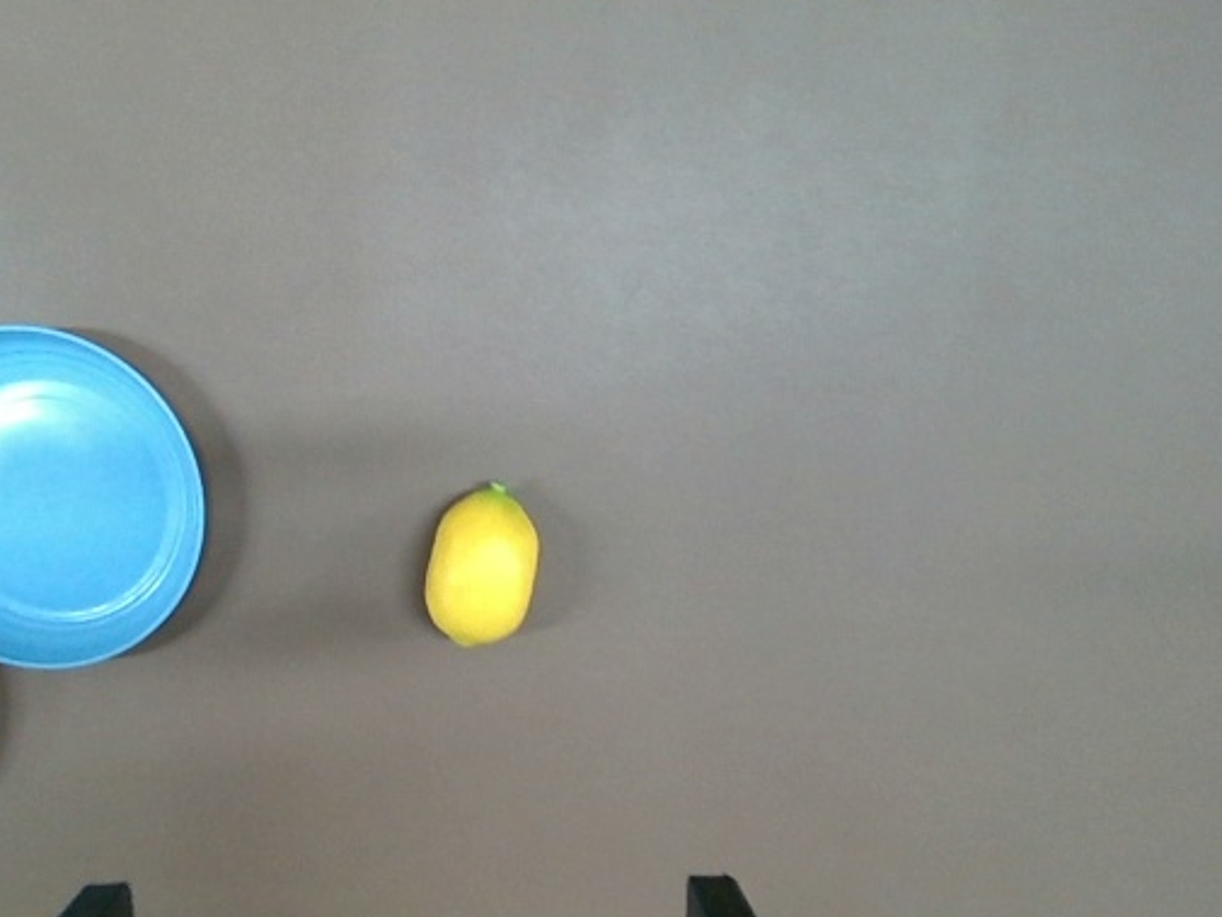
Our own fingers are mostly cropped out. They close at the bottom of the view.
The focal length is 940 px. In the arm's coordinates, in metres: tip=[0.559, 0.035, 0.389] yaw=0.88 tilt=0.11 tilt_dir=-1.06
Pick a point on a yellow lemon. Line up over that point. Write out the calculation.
Yellow lemon: pixel (482, 564)
Where the gripper would land: (473, 527)
Gap right in the image ≈ 0.005 m
Gap up in the image ≈ -0.018 m
Image right, in the arm's axes = (cos(yaw), sin(yaw)) = (cos(0.88), sin(0.88)) = (0.637, 0.771)
Image up, in the arm's axes = (-sin(yaw), cos(yaw)) = (-0.771, 0.637)
Move = gap right × image right + gap up × image up = 0.005 × (0.637, 0.771) + (-0.018) × (-0.771, 0.637) = (0.017, -0.008) m
New position = tip + move = (0.559, 0.035) + (0.017, -0.008) = (0.576, 0.027) m
Distance to move = √(0.017² + (-0.008)²) = 0.019 m
Lined up before moving (within 0.02 m)? 0.019 < 0.02, so yes
